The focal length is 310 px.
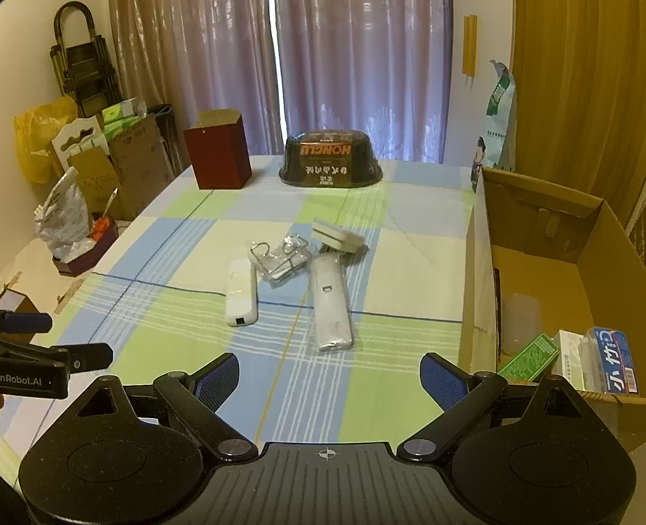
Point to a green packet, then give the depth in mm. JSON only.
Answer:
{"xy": [530, 356], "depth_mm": 239}

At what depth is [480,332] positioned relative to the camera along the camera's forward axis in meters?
0.23

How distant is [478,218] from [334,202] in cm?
27.6

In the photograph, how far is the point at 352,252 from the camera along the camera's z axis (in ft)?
1.49

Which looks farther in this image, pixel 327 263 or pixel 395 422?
pixel 327 263

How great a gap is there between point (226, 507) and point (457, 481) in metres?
0.04

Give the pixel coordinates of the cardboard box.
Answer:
(476, 284)

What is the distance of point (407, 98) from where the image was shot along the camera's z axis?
130.1cm

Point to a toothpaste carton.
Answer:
(619, 360)

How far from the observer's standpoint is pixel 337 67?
4.250 feet

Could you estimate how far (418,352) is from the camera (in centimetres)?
32.2

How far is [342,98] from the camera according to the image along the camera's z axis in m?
1.40

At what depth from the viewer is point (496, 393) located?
0.231 ft

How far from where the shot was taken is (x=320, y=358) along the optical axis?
1.073 feet

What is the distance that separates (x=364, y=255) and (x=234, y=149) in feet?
1.11

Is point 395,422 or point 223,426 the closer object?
point 223,426

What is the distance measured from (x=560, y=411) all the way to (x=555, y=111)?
75.2cm

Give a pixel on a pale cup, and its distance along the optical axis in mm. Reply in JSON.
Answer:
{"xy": [520, 322], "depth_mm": 322}

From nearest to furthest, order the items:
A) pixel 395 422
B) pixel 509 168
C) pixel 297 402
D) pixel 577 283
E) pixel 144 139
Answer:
pixel 395 422
pixel 297 402
pixel 577 283
pixel 509 168
pixel 144 139

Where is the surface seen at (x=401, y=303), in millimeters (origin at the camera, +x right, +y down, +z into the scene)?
(96, 50, 377)

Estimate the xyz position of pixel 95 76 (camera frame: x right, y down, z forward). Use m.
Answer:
(-1.392, -1.170, 1.303)
